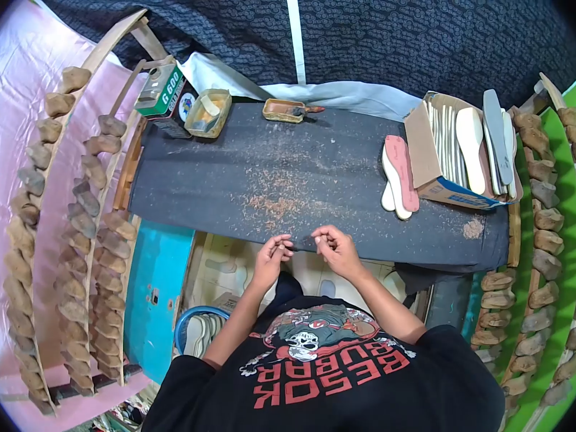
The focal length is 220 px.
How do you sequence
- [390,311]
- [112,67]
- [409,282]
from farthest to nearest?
[409,282] > [112,67] > [390,311]

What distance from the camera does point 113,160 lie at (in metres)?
0.545

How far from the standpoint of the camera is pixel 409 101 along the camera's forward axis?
771mm

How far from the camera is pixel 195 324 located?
0.885 m

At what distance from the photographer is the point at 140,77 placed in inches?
29.46

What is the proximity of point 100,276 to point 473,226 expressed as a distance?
1.396 meters

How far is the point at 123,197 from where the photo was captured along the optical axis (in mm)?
706

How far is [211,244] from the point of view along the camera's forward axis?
157.8 centimetres

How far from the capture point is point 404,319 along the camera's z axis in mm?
391

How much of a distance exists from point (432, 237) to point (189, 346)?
3.670 feet

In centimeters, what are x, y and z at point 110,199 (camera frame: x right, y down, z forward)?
(-100.1, -9.5, 95.2)

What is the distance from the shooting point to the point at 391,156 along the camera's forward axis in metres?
0.603

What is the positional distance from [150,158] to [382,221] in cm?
85.6

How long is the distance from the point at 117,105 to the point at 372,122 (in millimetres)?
973

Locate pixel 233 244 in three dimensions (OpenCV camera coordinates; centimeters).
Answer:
(-37.7, 19.6, 149.6)

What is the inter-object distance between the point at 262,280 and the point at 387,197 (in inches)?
16.43

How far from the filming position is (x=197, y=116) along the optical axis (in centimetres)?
68.7

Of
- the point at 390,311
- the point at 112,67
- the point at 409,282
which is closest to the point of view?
the point at 390,311

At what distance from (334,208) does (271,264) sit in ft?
0.811

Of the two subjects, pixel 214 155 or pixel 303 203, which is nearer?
pixel 303 203

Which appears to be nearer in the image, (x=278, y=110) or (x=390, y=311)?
(x=390, y=311)

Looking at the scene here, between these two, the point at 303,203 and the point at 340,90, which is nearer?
the point at 303,203

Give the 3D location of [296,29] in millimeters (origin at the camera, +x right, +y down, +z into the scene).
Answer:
(26, -562, 491)
